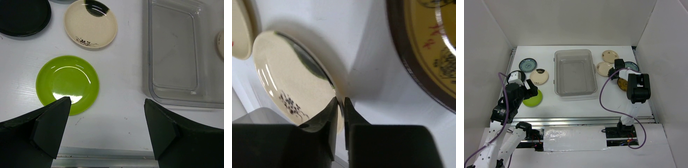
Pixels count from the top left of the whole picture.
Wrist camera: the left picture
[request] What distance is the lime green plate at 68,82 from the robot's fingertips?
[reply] 23.0 cm
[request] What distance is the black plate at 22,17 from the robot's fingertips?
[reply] 35.1 cm
